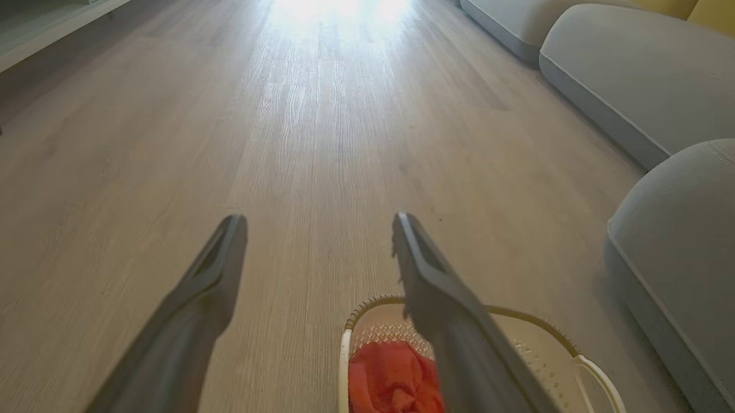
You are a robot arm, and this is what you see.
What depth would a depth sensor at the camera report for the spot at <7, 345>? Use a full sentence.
The z-distance from the camera to the spot at <7, 345> is 1.6 ft.
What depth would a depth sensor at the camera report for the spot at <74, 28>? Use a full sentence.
The z-distance from the camera to the spot at <74, 28> is 3.1 ft.
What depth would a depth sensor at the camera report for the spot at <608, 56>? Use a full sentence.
The z-distance from the camera to the spot at <608, 56> is 4.3 ft.
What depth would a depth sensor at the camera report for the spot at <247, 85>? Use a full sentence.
The z-distance from the camera to the spot at <247, 85> is 4.0 ft.
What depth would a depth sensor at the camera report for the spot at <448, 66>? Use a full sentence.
The z-distance from the camera to the spot at <448, 66> is 5.5 ft.
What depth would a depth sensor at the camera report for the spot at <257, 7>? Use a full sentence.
The z-distance from the camera to the spot at <257, 7> is 6.4 ft.
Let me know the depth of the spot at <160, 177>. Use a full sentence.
The range from the camera to the spot at <160, 177> is 2.6 ft.
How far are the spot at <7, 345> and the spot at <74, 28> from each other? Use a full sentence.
The actual distance between the spot at <7, 345> and the spot at <74, 28> is close to 3.1 ft.
